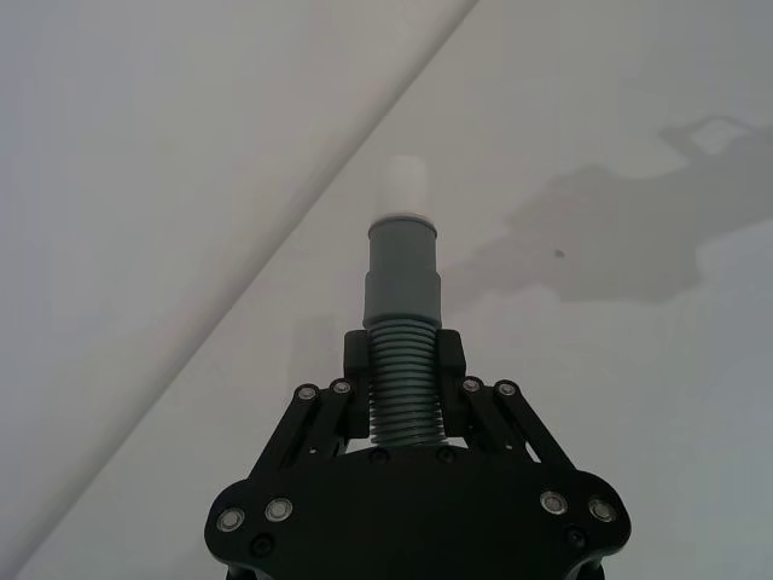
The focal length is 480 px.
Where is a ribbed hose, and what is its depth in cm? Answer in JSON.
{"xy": [404, 393], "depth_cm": 14.5}
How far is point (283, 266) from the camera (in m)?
0.279
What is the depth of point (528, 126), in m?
0.315
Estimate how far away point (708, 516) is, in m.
0.182
